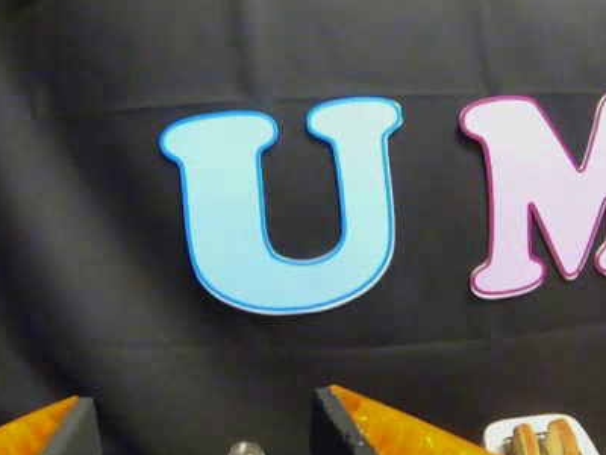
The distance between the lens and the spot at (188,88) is 641mm.
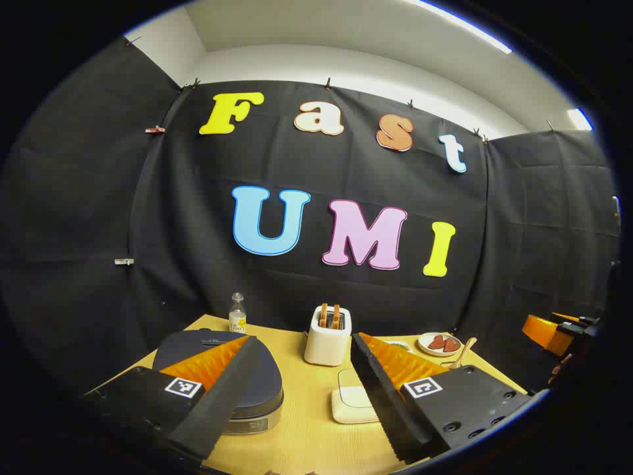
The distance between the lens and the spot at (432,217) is 802mm.
